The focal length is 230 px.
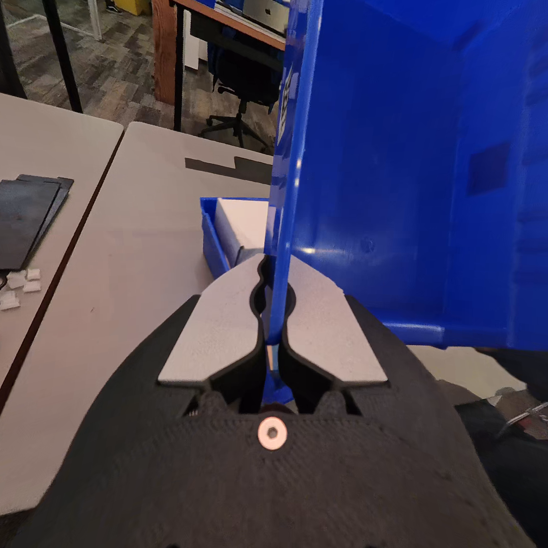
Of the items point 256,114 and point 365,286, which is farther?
point 256,114

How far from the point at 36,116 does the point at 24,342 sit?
0.548 metres

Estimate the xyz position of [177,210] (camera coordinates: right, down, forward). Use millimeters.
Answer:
(-192, -126, 458)

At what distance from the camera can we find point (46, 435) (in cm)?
21.7

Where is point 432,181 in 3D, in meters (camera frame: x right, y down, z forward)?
(0.149, -0.086, 0.215)

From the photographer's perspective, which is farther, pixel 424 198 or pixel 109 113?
pixel 109 113

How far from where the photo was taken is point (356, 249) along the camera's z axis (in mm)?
196

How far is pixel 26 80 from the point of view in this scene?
176.1 centimetres

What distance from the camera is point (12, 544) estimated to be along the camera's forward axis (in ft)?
0.129

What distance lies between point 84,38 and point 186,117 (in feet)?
6.056

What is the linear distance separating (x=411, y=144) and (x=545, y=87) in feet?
0.283

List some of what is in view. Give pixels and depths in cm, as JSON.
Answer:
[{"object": "glossy blue moulded-plastic bin", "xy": [400, 177], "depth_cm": 20.7}, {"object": "pale smooth table", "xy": [133, 237], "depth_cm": 38.6}]

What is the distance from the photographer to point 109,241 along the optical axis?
1.200 feet

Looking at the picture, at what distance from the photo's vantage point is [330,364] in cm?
6.7

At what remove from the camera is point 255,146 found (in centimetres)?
239.2

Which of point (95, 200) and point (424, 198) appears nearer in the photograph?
point (424, 198)

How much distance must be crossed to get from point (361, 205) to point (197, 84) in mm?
3826

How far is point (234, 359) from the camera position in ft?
0.224
